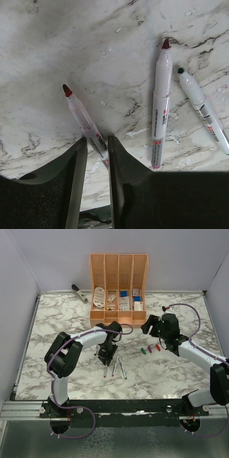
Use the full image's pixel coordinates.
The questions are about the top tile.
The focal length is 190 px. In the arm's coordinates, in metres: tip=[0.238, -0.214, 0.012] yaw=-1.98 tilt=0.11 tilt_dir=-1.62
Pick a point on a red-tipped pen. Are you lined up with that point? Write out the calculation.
Red-tipped pen: pixel (84, 120)
Where the gripper would land: (96, 140)
Error right in the image ~ -0.008 m
Error up in the image ~ 0.031 m
Image right, in the arm's axes = (cos(yaw), sin(yaw)) = (cos(-1.98), sin(-1.98)) = (-0.398, -0.917)
Image up, in the arm's axes = (-sin(yaw), cos(yaw)) = (0.917, -0.398)
Move = error right * image right + error up * image up = -0.008 * (-0.398, -0.917) + 0.031 * (0.917, -0.398) = (0.032, -0.005) m
New position = tip + move = (0.238, -0.214) + (0.032, -0.005) = (0.270, -0.219) m
Distance to move = sqrt(0.032**2 + (-0.005)**2) = 0.032 m
Lined up (within 0.02 m)? 0.032 >= 0.02, so no
